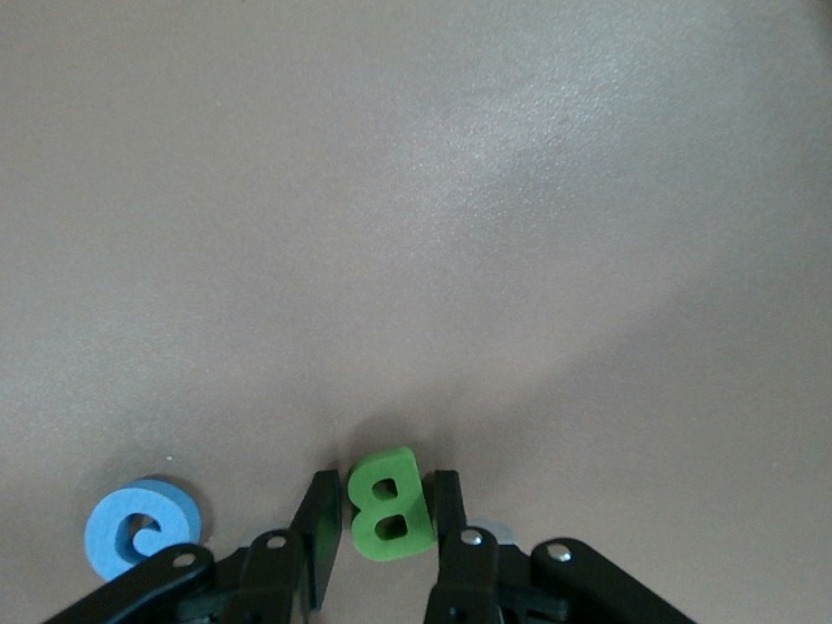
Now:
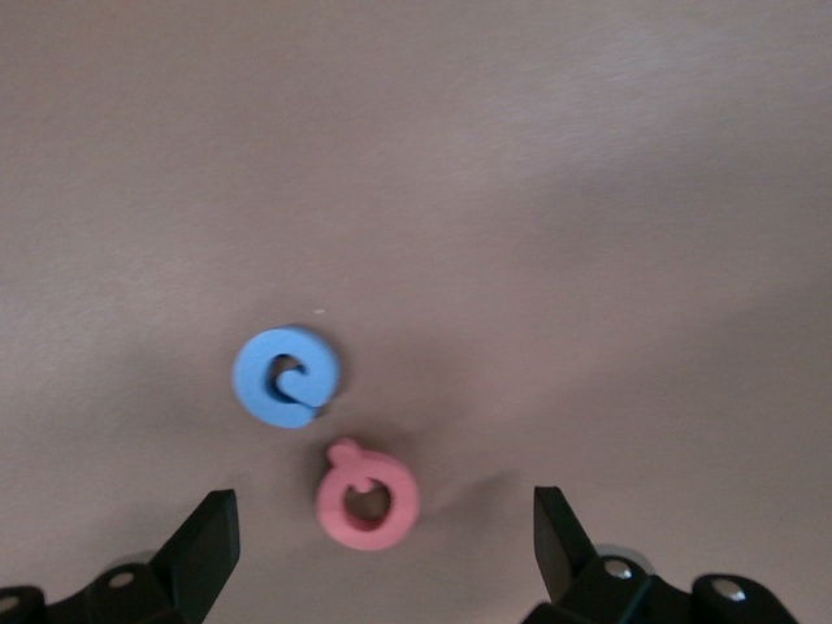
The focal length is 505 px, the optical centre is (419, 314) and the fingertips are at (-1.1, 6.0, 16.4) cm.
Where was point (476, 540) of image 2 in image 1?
out of view
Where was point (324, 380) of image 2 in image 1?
[180, 531]
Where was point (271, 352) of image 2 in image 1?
[122, 514]
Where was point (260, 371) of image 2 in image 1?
[112, 535]
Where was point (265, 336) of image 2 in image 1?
[112, 498]
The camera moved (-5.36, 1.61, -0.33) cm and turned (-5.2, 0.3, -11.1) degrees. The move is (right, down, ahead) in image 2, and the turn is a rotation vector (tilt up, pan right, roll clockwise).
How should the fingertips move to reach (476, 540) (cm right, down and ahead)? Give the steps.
In image 1: out of view, so can't triangulate
Depth: about 17.5 cm
Right of the camera = (x - centre x) * depth / focal length = (476 - 419) * 17.5 / 505 = 2.0 cm
Down from the camera = (y - centre y) * depth / focal length = (540 - 314) * 17.5 / 505 = 7.8 cm
Offset = (right, down, depth) - fingertips = (2.0, 7.8, 17.5) - (-1.1, 6.0, 16.4) = (3.1, 1.8, 1.1) cm
Between the fingers? no
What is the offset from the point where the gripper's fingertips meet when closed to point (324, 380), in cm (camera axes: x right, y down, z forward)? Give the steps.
In image 1: (180, 531)
Lens distortion: small
Without the rotation = (180, 531) rotated by (5.2, -0.3, 11.1) degrees = (152, 431)
Shift in x = 152 - 324 = -172 px
Pixels from centre = 152 - 419 = -267 px
Depth = (focal length * move right - pixels from centre * move ahead) / shift = (505 * (-5.36) - (-267) * (-0.33)) / (-172) = (-2706.8 - 88.11) / (-172) = -2794.91 / (-172) = 16.2 cm
Right of the camera = (x - centre x) * depth / focal length = (324 - 419) * 16.2 / 505 = -3.0 cm
Down from the camera = (y - centre y) * depth / focal length = (380 - 314) * 16.2 / 505 = 2.1 cm
Offset = (right, down, depth) - fingertips = (-3.0, 2.1, 16.2) - (-1.1, 6.0, 16.4) = (-1.9, -3.9, -0.2) cm
Between the fingers? no
